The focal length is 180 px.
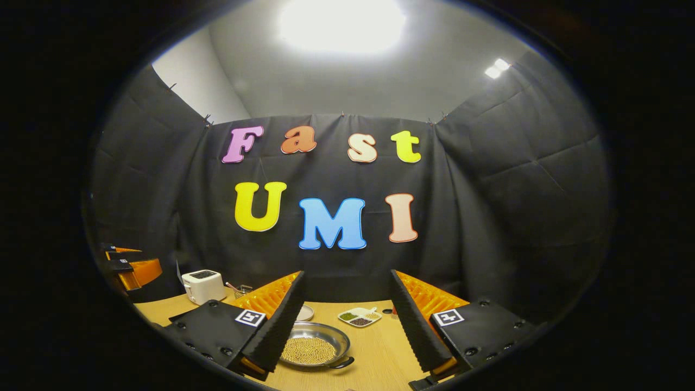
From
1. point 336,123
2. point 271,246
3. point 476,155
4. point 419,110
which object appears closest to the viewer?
point 476,155

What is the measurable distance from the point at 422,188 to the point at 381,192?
9.82 inches

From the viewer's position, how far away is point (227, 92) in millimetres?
1536

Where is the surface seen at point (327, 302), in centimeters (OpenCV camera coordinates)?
(-11.7, 62.2, 77.9)

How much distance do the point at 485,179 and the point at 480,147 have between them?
0.579 ft

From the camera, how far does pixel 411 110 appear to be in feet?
7.51

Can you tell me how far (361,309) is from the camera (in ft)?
2.20

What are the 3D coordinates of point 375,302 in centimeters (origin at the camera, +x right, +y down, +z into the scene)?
(13.9, 61.2, 76.4)

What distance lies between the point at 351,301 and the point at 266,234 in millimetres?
619

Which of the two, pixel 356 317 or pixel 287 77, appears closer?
pixel 356 317

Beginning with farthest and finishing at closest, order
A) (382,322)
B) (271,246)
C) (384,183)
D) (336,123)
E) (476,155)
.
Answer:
(336,123) → (384,183) → (271,246) → (476,155) → (382,322)

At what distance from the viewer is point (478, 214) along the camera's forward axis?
0.67m

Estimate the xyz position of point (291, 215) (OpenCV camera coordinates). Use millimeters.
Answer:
(-305, 94, 890)

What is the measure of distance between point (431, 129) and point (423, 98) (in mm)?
1534

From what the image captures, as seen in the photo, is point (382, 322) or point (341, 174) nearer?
point (382, 322)

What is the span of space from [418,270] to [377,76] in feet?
8.03

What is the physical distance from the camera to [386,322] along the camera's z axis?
1.790 feet

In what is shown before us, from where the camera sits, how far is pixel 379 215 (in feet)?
3.00

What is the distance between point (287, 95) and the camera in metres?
2.03

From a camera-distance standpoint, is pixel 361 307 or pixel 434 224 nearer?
pixel 361 307

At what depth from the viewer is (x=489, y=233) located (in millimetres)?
592

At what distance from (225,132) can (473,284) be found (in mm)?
1822

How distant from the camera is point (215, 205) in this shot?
2.727ft
